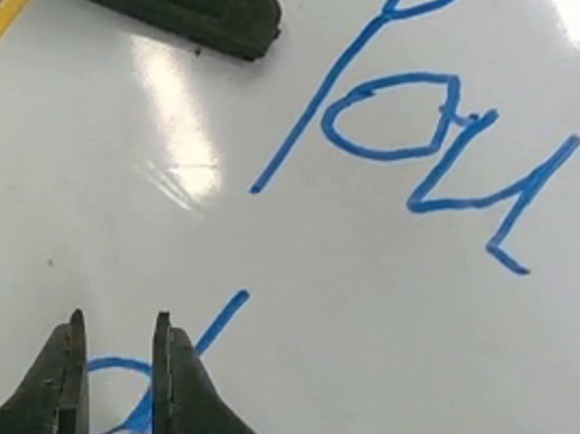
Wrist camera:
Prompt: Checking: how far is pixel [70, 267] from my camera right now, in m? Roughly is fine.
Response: It's about 0.19 metres away.

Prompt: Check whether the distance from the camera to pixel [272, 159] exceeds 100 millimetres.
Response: yes

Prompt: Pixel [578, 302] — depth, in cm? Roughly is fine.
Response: Depth: 20 centimetres.

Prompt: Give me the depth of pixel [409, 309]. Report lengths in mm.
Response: That's 196 millimetres.

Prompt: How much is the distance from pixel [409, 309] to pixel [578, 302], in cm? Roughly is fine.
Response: Close to 4 centimetres.

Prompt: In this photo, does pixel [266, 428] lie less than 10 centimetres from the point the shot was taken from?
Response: no

